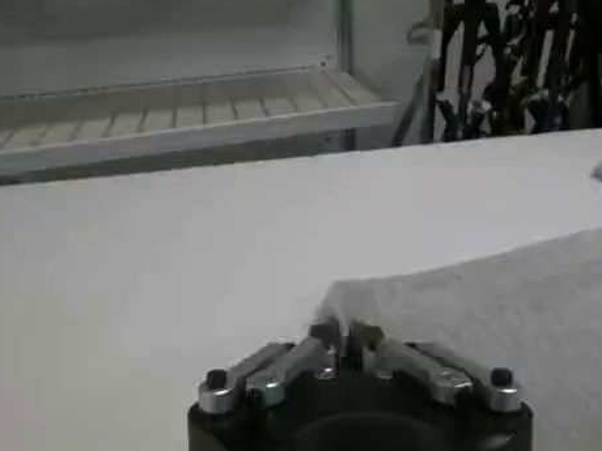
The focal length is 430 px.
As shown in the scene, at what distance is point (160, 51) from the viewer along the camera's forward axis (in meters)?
1.034

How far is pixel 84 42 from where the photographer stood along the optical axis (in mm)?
991

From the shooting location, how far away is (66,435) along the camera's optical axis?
20.2cm

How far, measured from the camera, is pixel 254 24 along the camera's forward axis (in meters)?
1.046

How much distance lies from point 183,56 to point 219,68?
0.282ft

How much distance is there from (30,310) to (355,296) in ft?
0.673

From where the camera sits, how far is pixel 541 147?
0.454 metres

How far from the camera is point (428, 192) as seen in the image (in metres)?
0.382

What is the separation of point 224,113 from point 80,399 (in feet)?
2.309

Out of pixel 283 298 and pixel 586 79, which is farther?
pixel 586 79

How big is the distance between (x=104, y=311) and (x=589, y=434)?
0.269 metres

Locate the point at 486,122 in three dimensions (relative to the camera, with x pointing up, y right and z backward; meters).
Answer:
(0.235, 0.422, -0.963)

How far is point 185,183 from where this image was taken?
0.427 metres

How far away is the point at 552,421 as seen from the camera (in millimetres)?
189

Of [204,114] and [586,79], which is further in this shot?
[586,79]

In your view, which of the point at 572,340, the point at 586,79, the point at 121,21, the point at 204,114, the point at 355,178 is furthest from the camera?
the point at 586,79

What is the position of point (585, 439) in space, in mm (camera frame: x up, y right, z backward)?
(-93, 124, -180)
